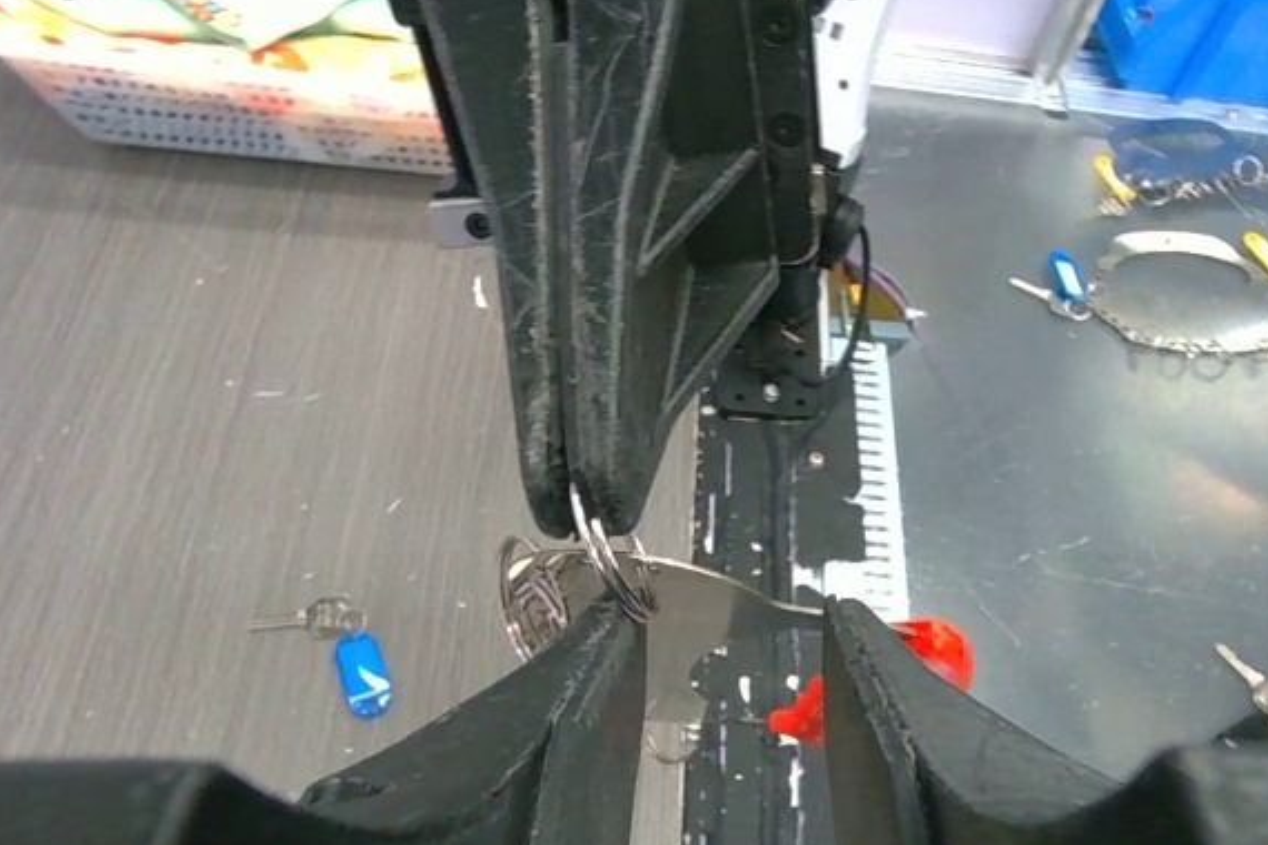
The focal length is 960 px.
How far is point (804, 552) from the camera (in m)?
0.580
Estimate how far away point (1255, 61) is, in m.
0.831
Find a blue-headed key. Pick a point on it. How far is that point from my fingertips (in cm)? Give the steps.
Where the fingertips would meet: pixel (728, 604), depth ≈ 14.9 cm
Blue-headed key: pixel (354, 654), depth ≈ 50.8 cm
Forward = object depth − fingertip depth = 50.8 − 14.9 = 35.9 cm
Right of the fingertips ≈ -20.4 cm
Down from the fingertips ≈ 7.0 cm
Total distance = √(forward² + right² + down²) = √(35.9² + (-20.4)² + 7.0²) = 41.9 cm
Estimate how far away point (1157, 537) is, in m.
0.619
